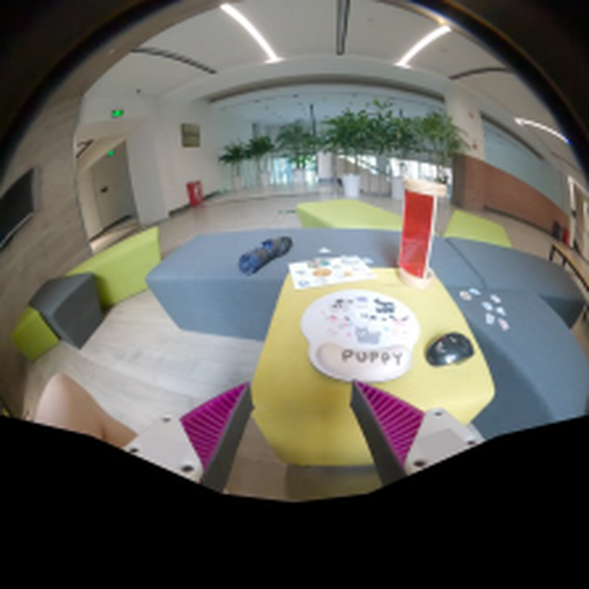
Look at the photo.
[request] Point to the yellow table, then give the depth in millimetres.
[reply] (295, 387), 323 millimeters
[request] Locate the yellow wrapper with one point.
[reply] I don't see the yellow wrapper anywhere in the frame.
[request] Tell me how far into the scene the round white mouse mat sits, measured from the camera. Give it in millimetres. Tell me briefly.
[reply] Approximately 398 millimeters.
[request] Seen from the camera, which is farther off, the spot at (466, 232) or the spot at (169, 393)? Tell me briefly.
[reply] The farther one is the spot at (466, 232).
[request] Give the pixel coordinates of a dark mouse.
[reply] (450, 348)
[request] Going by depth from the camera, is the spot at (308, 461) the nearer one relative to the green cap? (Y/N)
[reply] I'd need a view that shows the green cap, and this one doesn't.
